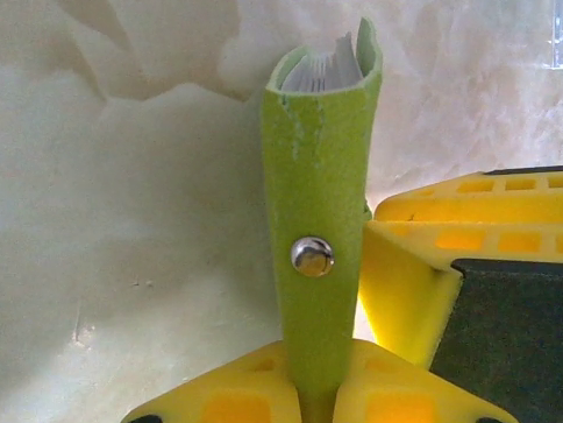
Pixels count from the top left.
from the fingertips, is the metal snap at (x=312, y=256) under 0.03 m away no
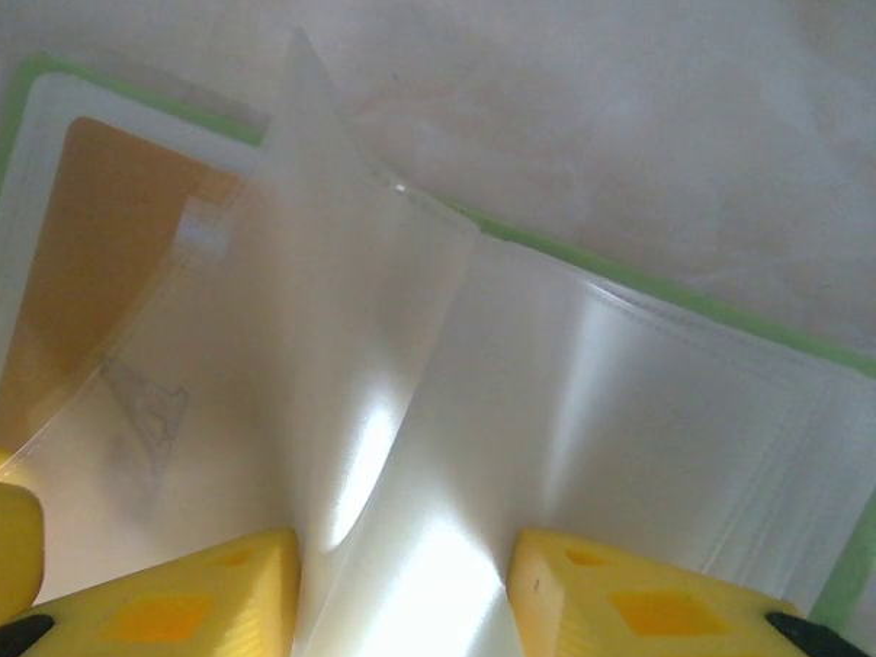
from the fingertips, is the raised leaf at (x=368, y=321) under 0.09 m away yes
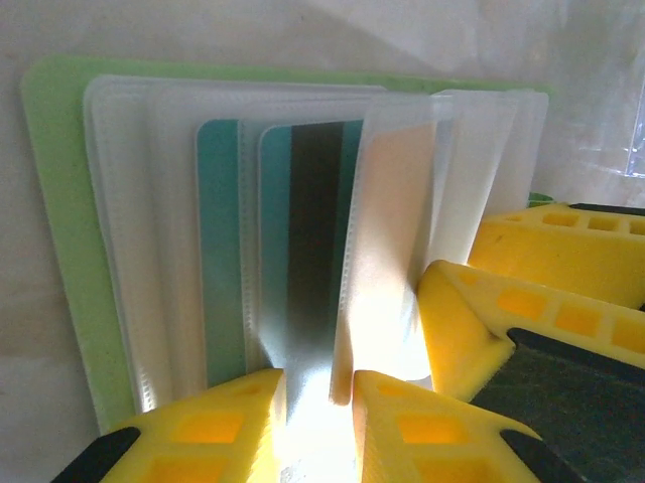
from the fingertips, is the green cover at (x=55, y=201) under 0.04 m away no
